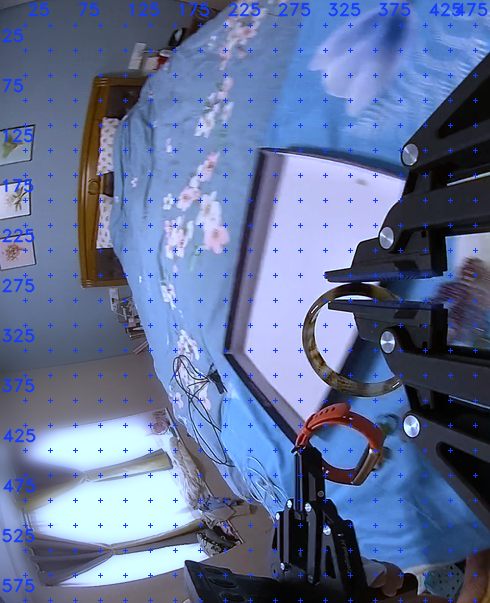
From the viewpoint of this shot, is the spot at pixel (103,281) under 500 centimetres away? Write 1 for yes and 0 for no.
1
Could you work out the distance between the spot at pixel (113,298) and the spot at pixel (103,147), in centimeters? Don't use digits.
One hundred forty-three centimetres.
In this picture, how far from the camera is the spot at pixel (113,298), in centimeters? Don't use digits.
Two hundred forty-four centimetres.
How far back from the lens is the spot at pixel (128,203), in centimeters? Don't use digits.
One hundred fifty-seven centimetres.
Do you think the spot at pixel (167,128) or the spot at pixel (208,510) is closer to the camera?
The spot at pixel (167,128).
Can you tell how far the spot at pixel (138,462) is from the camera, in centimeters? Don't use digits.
Two hundred ten centimetres.
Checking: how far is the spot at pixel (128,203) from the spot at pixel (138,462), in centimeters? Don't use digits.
Two hundred twenty-four centimetres.
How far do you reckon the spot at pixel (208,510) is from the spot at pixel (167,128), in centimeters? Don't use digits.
Two hundred forty-seven centimetres.
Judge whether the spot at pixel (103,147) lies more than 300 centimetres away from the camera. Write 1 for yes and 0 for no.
0
